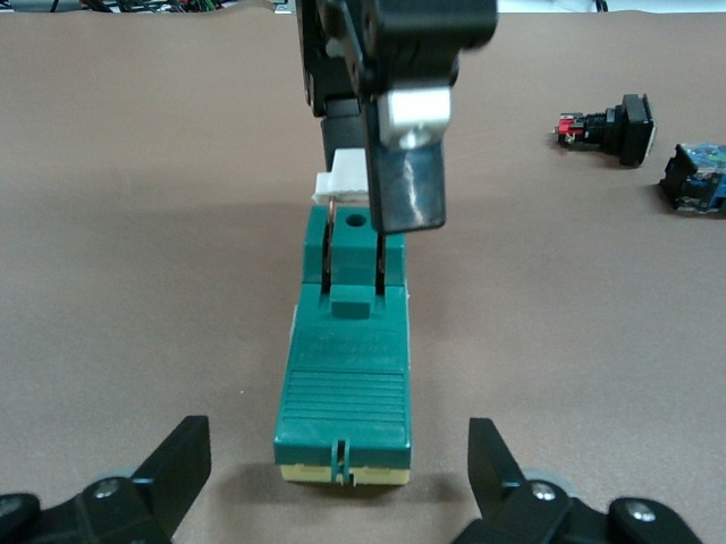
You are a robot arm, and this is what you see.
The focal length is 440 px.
<question>Grasp planning: width of the load switch at [345, 364]?</question>
<answer>42 millimetres.</answer>
<question>Please estimate the real-world length of the load switch at [345, 364], taking its longest visible dimension.</question>
<answer>110 millimetres.</answer>
